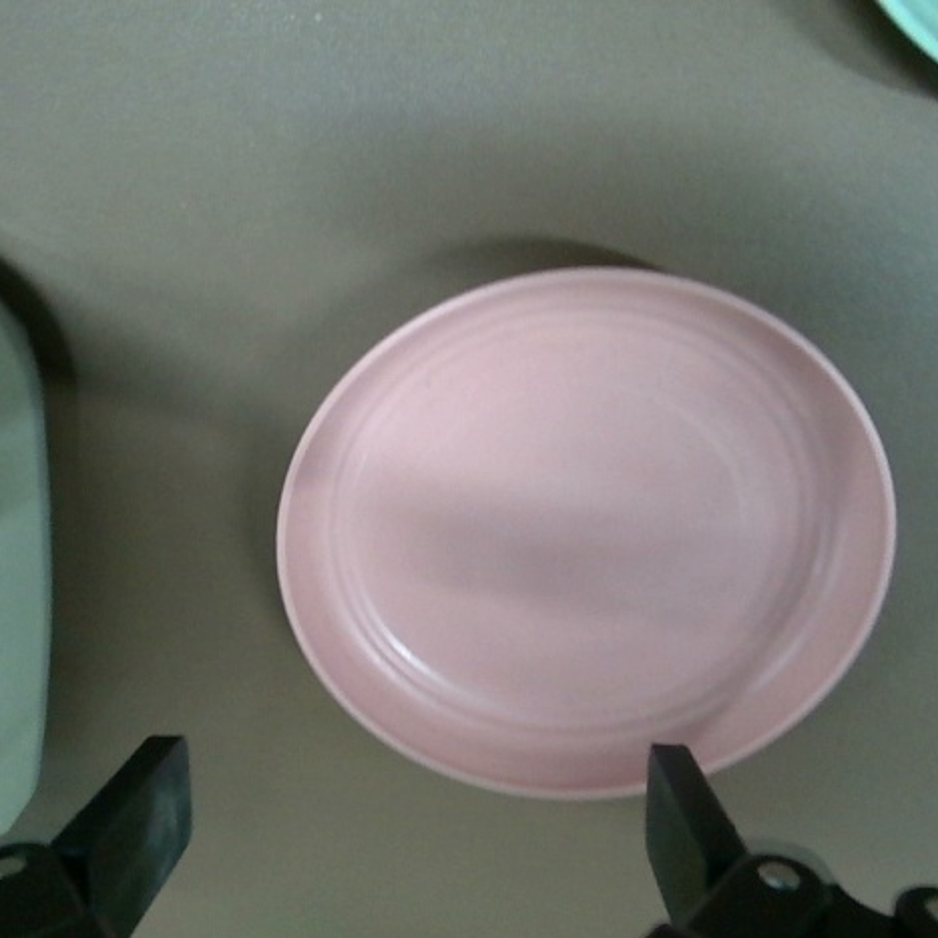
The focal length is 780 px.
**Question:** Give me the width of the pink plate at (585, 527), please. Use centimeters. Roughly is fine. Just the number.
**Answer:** 20

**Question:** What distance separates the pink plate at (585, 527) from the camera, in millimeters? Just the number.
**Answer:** 273

